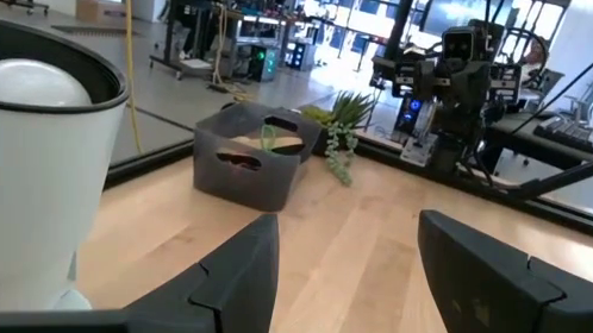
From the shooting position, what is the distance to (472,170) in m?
0.739

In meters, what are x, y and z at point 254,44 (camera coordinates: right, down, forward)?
(-0.550, -1.602, 5.037)

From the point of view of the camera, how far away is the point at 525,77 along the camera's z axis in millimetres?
533

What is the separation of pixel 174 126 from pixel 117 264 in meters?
2.812

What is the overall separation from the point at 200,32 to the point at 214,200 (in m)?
4.516

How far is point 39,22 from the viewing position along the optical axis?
5.002 m

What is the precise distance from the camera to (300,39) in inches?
204.98

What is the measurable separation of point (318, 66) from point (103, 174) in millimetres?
5238

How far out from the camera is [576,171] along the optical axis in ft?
2.077

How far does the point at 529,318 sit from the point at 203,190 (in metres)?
0.457

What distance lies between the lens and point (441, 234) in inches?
3.52

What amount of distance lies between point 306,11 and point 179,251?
5250 millimetres

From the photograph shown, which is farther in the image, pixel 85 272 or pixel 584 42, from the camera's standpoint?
pixel 584 42

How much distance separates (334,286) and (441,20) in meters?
1.104

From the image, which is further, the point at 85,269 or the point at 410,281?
the point at 410,281

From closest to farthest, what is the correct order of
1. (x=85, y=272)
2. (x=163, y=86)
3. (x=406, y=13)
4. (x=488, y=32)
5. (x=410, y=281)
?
(x=85, y=272) < (x=410, y=281) < (x=488, y=32) < (x=406, y=13) < (x=163, y=86)

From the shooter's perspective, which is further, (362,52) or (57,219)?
(362,52)

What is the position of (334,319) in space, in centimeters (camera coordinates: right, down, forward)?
(3.3, 13.3, 33.7)

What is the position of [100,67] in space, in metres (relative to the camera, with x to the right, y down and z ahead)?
(-0.112, -0.057, 0.222)

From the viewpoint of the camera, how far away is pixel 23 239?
18.3 cm

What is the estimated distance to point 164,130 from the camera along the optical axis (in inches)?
113.78

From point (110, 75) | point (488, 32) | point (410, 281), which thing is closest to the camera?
point (110, 75)

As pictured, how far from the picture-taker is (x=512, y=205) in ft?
2.248
